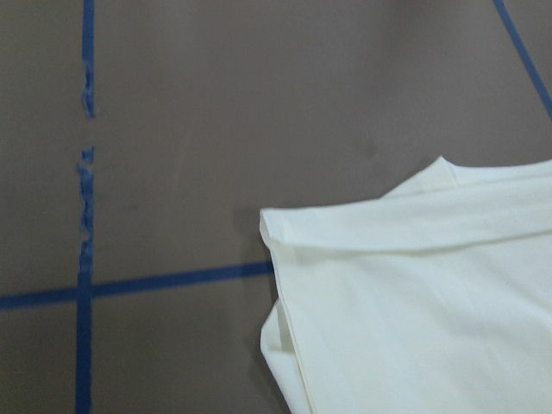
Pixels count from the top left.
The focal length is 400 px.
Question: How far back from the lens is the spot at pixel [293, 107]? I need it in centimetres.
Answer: 31.3

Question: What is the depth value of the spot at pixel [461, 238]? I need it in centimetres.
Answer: 29.0

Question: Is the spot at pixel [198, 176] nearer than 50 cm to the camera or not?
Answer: yep

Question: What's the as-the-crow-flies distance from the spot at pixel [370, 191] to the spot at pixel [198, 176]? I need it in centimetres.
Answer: 12.5

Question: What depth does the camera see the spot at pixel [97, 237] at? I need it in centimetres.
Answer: 25.5

